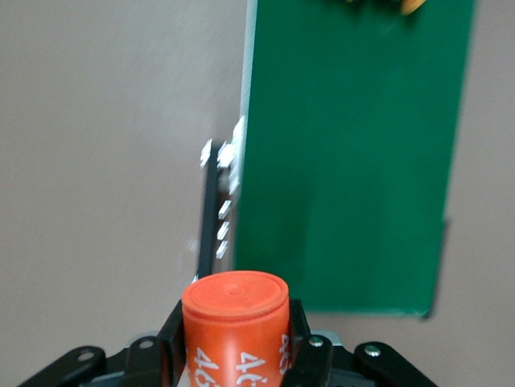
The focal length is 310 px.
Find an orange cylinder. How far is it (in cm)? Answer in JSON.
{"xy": [235, 310], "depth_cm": 10.9}
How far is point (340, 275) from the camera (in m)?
0.223
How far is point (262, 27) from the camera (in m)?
0.200
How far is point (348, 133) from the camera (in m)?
0.210
